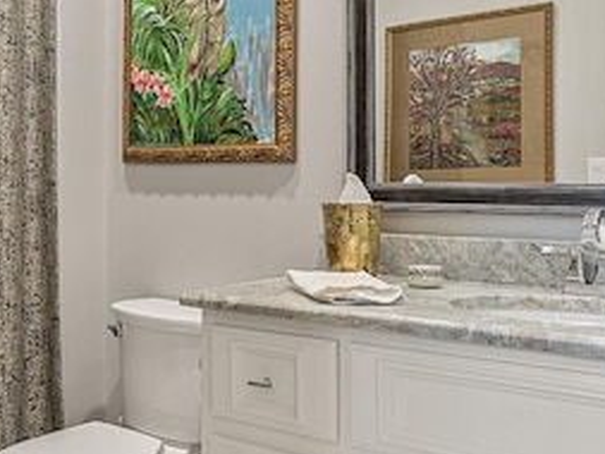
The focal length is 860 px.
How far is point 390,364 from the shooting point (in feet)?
4.84

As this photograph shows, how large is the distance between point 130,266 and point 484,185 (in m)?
1.12

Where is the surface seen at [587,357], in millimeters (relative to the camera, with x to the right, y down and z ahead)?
(405, 186, 1296)

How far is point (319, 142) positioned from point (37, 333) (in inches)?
37.0

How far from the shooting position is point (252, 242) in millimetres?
2289

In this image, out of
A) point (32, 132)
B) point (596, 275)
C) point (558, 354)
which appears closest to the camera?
point (558, 354)

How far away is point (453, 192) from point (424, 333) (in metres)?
0.60

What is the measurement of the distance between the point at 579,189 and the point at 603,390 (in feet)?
1.98

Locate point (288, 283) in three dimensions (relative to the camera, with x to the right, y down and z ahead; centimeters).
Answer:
(-3, 12, 186)

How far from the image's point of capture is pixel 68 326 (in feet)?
8.17

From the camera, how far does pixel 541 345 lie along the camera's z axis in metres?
1.32

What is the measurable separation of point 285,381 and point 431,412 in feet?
0.92

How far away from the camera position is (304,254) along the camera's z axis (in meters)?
2.19

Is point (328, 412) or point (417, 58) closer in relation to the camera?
point (328, 412)

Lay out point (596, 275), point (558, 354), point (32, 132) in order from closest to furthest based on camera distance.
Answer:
1. point (558, 354)
2. point (596, 275)
3. point (32, 132)

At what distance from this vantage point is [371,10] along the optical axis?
2.04 m

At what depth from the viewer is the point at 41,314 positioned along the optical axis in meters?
2.37

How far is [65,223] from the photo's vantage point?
2.47 metres

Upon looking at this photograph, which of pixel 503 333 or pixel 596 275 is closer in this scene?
pixel 503 333

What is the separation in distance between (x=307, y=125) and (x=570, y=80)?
25.4 inches

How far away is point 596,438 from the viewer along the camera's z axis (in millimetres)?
1301

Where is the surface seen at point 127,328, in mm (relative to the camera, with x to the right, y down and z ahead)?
(-467, 270, 2271)

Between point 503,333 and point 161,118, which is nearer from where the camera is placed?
point 503,333
